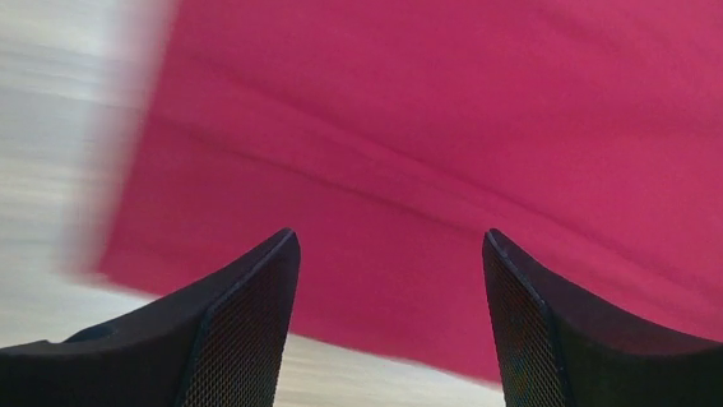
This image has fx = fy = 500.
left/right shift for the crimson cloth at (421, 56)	1.3 centimeters right
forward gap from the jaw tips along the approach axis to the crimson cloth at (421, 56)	12.7 centimeters
